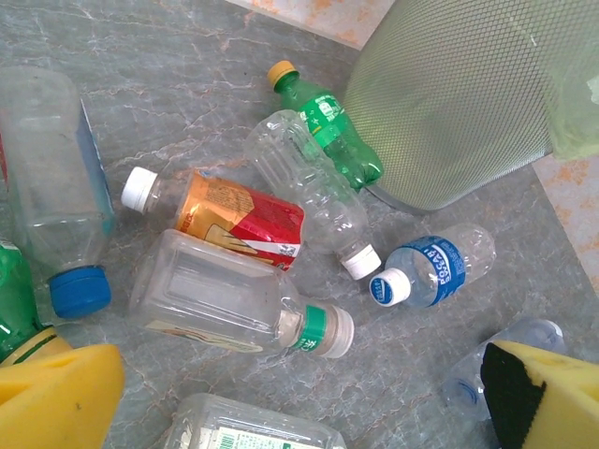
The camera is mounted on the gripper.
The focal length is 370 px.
i need the depth for the spot at pixel [472, 31]
Report lengths in centimeters. Answer: 27.8 centimeters.
How far away from the viewer does the spot at pixel [573, 413] sit, in centimeters? Answer: 6.3 centimeters.
What distance is there between the spot at pixel [39, 165] and the spot at pixel [176, 121], in centimeters? Answer: 14.4 centimeters.
How far does the spot at pixel [176, 121] lie from the point of view of this shot, in centimeters? Answer: 34.3 centimeters.
Which is farther away in this picture, the spot at pixel [39, 165] or the spot at pixel [460, 310]? Answer: The spot at pixel [460, 310].
Depth of the spot at pixel [297, 246] from the viewer, in centimeters? Answer: 27.3 centimeters.
Not the pixel distance, the real one: how far is the spot at pixel [297, 246] from the spot at pixel [502, 74], in centimeters? Answer: 20.3 centimeters.
What distance separates the spot at pixel [502, 74] from the camera, in centimeters? Answer: 27.6 centimeters.
